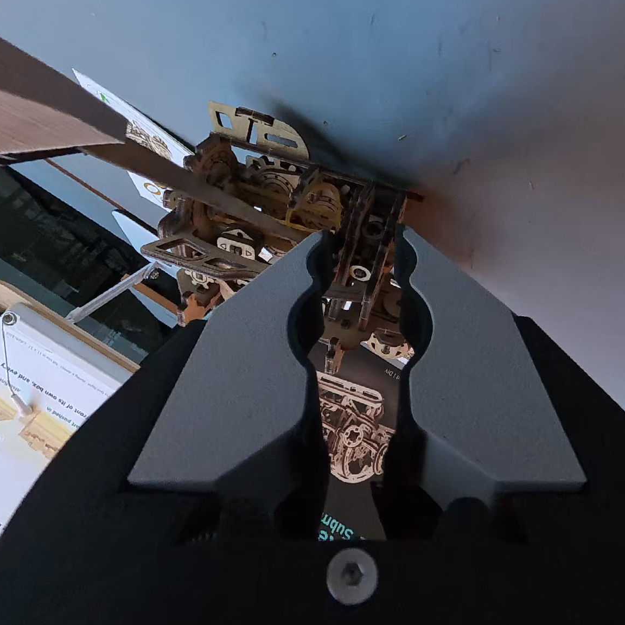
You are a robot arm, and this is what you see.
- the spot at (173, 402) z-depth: 3 inches.
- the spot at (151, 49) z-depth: 7 inches.
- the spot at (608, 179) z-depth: 4 inches.
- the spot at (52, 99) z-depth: 3 inches.
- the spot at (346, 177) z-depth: 6 inches.
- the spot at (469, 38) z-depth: 4 inches.
